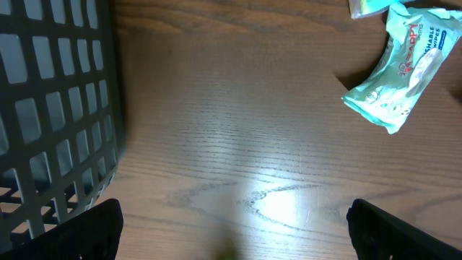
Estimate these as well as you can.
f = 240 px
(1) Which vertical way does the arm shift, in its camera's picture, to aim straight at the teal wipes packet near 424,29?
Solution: Go up to aim at the teal wipes packet near 424,29.
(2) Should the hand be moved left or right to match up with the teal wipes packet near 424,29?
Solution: The teal wipes packet near 424,29? right.
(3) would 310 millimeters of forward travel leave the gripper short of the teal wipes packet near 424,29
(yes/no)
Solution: No
